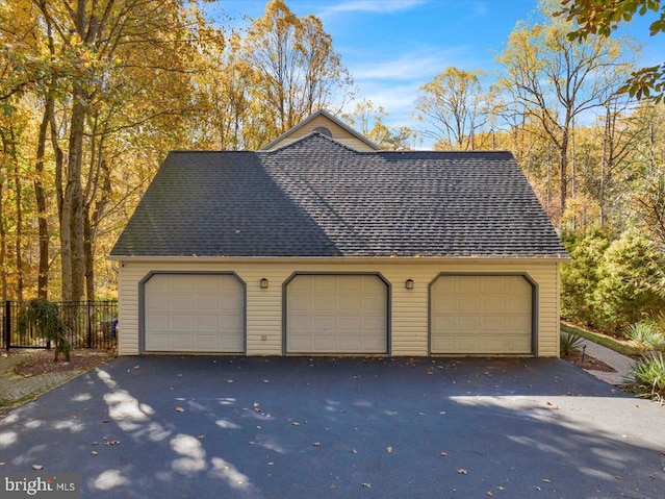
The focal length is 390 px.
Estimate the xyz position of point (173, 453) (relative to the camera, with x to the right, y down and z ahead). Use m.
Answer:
(-2.03, 2.60, 4.95)

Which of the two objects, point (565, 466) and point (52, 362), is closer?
point (565, 466)

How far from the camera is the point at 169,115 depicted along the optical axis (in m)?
13.6

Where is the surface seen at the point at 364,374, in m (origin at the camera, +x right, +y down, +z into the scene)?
(0.69, 2.68, 8.34)

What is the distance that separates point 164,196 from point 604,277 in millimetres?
14307

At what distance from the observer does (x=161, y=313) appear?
971 centimetres

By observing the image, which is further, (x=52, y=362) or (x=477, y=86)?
(x=477, y=86)

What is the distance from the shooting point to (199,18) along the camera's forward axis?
12.7 metres

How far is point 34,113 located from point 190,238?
12.6m

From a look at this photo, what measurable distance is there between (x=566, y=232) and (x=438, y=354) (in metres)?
9.73

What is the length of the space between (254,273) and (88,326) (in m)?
5.10

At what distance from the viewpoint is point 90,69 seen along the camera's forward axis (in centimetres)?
768

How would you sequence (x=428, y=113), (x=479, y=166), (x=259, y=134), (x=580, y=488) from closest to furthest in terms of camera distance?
1. (x=580, y=488)
2. (x=479, y=166)
3. (x=259, y=134)
4. (x=428, y=113)

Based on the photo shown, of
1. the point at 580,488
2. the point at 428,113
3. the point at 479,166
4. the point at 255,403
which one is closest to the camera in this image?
the point at 580,488

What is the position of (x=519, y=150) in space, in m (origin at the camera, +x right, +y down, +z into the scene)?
(12.12, -6.40, 25.14)

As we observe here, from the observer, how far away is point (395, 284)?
9.62 meters

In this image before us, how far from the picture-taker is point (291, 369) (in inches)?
341

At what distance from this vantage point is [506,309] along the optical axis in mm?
9631

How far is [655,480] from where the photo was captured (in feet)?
14.4

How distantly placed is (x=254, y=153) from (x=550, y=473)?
1116 cm

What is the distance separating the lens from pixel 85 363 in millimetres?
9031

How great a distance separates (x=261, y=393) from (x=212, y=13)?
41.1 ft

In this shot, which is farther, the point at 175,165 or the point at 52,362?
the point at 175,165
